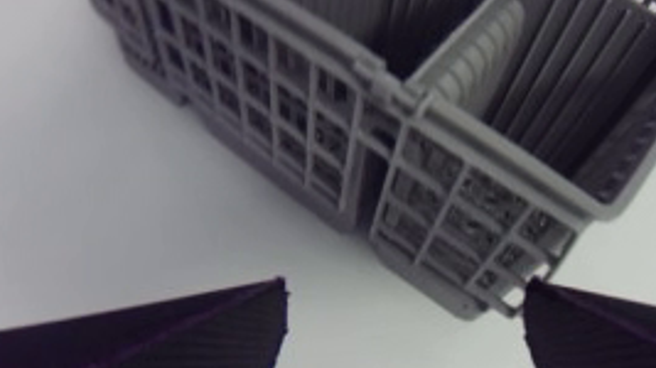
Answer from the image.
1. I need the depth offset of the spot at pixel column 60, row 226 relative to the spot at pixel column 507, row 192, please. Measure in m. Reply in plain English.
The gap is 0.090 m.
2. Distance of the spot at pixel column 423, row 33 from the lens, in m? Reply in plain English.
Depth: 0.238 m.
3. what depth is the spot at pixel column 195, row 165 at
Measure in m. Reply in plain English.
0.247 m, roughly.
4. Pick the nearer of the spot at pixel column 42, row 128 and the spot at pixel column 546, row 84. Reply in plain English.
It's the spot at pixel column 546, row 84.
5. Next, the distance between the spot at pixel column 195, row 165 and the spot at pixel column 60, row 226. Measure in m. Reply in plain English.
Around 0.069 m, point to point.
